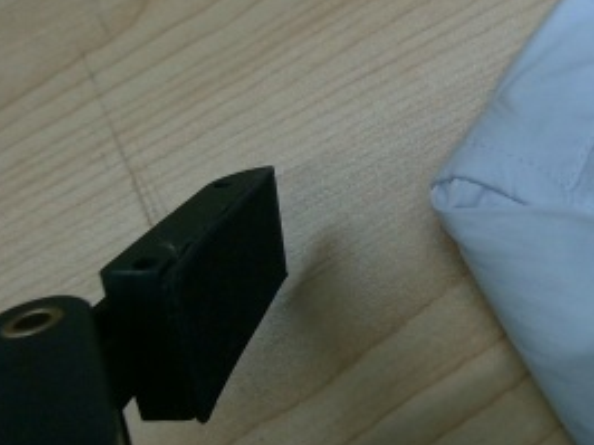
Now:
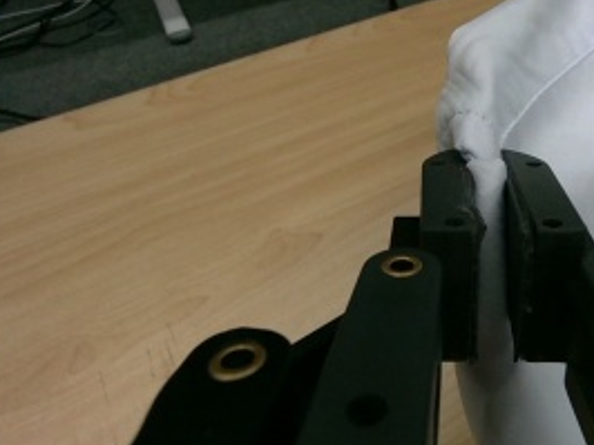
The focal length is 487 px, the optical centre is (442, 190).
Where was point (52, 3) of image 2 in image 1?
out of view
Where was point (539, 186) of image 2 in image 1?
on the gripper
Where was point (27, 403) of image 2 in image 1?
out of view
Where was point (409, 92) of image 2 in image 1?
out of view
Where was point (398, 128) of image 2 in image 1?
out of view
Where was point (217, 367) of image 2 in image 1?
on the gripper
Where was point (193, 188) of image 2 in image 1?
out of view
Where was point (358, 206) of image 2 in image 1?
out of view
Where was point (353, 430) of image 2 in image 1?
on the gripper
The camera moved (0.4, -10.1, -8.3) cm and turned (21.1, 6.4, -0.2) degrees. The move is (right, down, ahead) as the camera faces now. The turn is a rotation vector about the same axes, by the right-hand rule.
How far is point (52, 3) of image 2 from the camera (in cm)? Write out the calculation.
Same point in image 1: out of view, so can't triangulate
Depth: about 159.9 cm
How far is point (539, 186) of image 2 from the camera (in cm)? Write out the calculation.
Same point in image 1: it moves with the camera, so can't triangulate
Depth: about 9.1 cm
